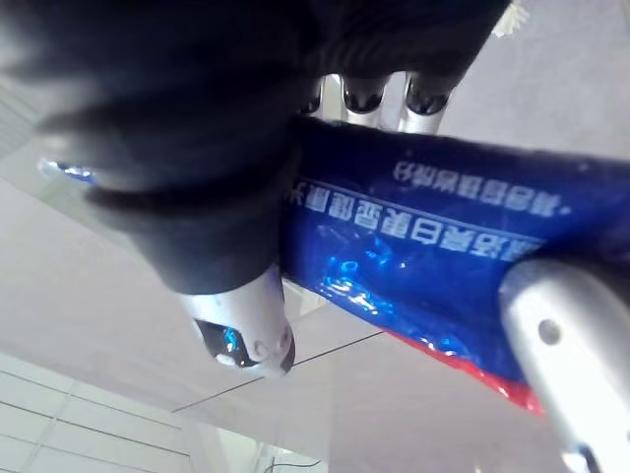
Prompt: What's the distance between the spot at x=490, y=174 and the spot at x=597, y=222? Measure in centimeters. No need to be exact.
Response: 2 centimeters

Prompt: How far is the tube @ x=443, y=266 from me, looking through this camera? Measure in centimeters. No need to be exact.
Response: 8 centimeters

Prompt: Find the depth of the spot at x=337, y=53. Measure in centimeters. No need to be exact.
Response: 7 centimeters

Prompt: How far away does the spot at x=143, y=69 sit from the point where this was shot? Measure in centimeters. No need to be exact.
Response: 4 centimeters

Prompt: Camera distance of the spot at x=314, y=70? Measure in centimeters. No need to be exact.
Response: 7 centimeters

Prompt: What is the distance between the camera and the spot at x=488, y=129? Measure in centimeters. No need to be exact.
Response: 44 centimeters

